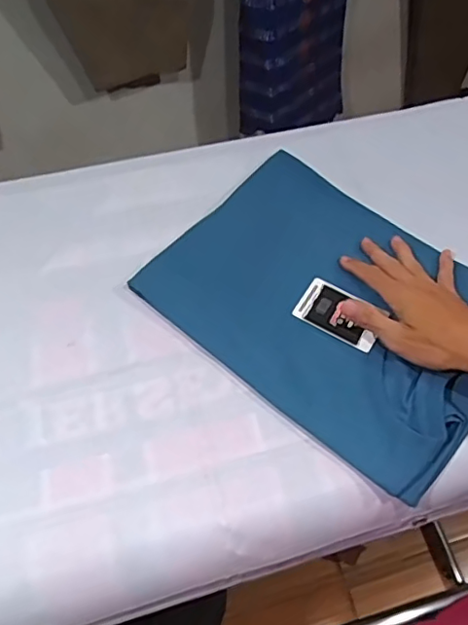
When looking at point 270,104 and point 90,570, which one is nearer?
point 90,570

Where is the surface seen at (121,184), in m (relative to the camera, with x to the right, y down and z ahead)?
(-0.129, -0.148, 0.681)

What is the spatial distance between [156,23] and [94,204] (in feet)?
3.385

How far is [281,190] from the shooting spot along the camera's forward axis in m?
0.654

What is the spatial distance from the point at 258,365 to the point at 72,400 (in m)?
0.175

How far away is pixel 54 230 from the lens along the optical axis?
64.4 centimetres

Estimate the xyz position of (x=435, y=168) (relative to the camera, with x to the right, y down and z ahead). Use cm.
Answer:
(24.0, -17.1, 67.2)

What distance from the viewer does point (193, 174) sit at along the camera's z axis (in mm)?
684

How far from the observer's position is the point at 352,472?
493 mm

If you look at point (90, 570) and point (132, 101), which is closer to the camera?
point (90, 570)

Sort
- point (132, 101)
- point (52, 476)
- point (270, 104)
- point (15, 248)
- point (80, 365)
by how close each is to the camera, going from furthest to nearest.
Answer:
point (132, 101) > point (270, 104) > point (15, 248) > point (80, 365) > point (52, 476)

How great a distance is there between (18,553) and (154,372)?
0.602 ft

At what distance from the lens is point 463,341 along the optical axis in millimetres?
494

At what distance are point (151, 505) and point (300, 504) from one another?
123mm

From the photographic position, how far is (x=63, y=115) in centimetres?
167.4

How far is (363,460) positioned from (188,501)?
15.0 cm

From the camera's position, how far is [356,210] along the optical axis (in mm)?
648

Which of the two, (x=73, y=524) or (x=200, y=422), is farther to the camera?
(x=200, y=422)

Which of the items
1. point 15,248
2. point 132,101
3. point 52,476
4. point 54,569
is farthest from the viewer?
point 132,101

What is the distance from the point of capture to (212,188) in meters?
0.669

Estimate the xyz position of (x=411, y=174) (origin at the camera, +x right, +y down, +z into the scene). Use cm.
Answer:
(20.9, -16.2, 66.8)

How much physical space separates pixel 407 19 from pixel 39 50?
108.9cm

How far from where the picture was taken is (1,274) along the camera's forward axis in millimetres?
620
